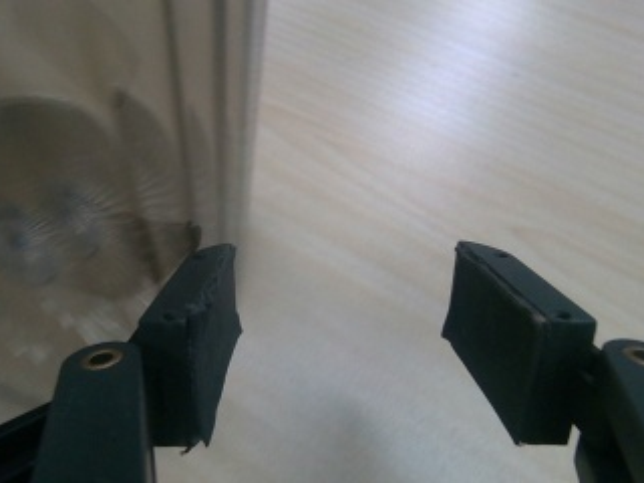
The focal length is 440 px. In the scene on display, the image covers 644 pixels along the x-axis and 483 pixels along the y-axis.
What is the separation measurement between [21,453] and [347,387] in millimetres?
108

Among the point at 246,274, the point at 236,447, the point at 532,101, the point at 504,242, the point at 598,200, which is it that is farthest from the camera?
the point at 532,101

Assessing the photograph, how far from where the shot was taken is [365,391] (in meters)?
0.152

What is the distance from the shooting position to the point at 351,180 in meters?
0.204

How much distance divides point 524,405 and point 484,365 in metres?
0.014

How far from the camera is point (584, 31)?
0.307 metres

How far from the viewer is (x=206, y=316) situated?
0.075 m

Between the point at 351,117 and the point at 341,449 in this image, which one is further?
the point at 351,117

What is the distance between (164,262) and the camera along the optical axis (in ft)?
0.537

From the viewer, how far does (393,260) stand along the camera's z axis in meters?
0.182

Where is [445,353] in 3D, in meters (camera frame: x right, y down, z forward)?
(0.045, 0.041, 0.164)

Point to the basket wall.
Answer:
(49, 151)

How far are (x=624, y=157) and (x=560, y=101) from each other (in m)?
0.048

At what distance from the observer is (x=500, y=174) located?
0.218m

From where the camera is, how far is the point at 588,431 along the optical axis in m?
0.070

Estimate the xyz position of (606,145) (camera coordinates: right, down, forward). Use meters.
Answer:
(0.153, -0.052, 0.241)

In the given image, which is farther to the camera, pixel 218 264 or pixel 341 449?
pixel 341 449

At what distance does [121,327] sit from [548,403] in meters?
0.127
